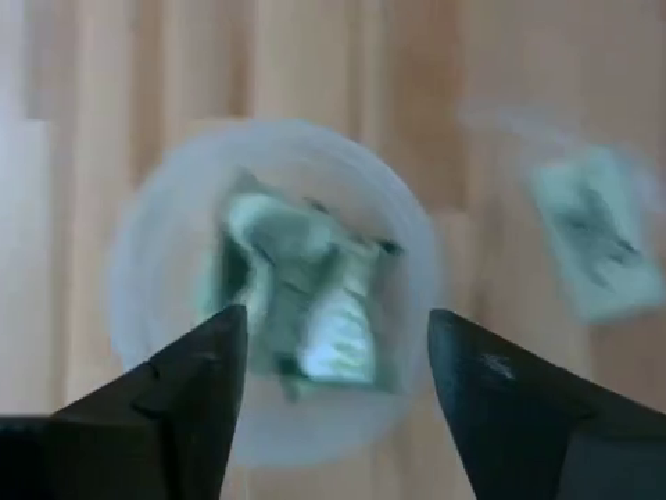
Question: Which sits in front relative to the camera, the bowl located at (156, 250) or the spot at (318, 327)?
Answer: the spot at (318, 327)

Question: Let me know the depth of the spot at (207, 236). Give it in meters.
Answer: 0.197 m

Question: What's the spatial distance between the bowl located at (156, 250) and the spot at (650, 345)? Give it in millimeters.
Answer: 206 mm

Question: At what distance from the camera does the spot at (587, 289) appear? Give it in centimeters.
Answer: 18.3 cm

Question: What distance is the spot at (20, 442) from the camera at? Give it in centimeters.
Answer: 3.3 cm

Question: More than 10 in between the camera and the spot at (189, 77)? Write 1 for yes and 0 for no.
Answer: 0

